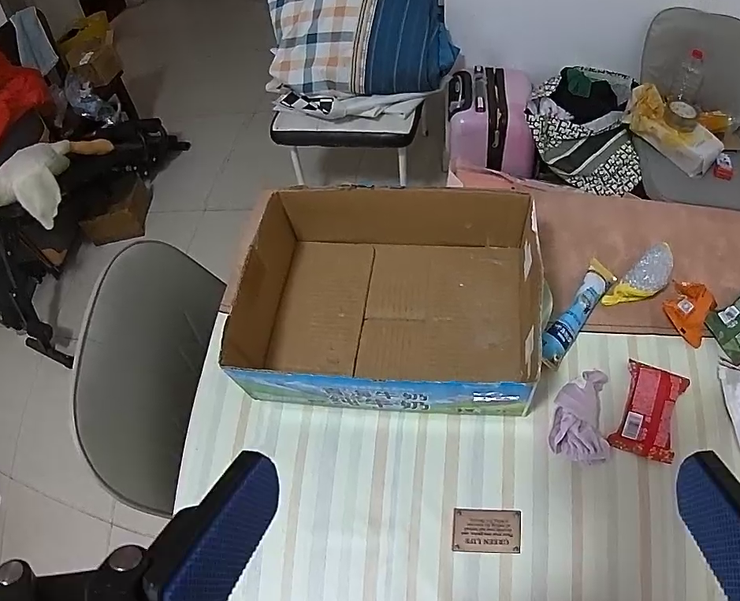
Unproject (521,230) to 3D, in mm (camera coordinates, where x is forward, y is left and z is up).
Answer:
(611, -197, 94)

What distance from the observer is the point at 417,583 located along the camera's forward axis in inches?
17.86

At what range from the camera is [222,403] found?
1.959 feet

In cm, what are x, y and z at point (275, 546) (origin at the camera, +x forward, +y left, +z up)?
(49.7, 12.0, -27.4)

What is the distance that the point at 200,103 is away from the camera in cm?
221.1

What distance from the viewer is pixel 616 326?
56.3cm

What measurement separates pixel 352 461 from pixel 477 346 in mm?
203

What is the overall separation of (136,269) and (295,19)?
0.940m

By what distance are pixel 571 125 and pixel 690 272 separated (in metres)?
0.723

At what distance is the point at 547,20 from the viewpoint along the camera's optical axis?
1.114 metres

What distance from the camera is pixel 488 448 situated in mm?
516

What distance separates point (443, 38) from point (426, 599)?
50.34 inches

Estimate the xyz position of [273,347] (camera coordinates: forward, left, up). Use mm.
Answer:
(617, 125, -59)

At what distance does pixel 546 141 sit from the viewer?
115.1cm

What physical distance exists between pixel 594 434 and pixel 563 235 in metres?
0.303

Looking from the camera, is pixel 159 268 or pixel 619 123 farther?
pixel 619 123

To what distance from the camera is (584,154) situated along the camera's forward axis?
45.01 inches

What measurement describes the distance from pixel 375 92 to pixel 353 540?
112.0cm

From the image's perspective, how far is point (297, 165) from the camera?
147.4 centimetres

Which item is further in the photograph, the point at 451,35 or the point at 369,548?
the point at 451,35

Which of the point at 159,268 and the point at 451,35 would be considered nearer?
the point at 159,268

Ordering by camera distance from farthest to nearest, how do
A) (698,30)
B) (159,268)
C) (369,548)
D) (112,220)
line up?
(112,220), (698,30), (159,268), (369,548)

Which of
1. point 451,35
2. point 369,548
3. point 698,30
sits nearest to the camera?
point 369,548
